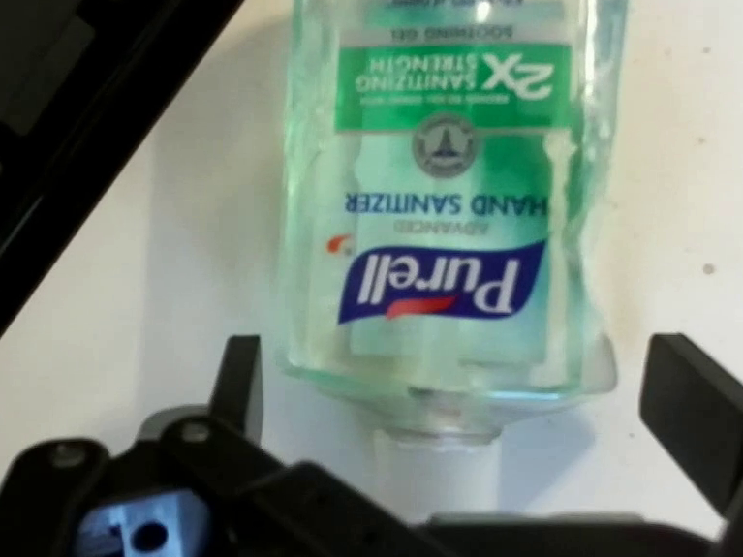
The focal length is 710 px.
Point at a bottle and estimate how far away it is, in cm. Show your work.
Position in the image: (459, 16)
Endpoints: (286, 195), (595, 204)
Size in the image = sqrt((595 - 286)**2 + (204 - 195)**2) = 309 px
Physical size ~ 6.6 cm
Depth = focal length * physical size / size in the image = 710 * 6.6 / 309 = 15.2 cm
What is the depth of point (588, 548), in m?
0.091
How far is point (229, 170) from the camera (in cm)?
19.1
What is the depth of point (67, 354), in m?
0.194
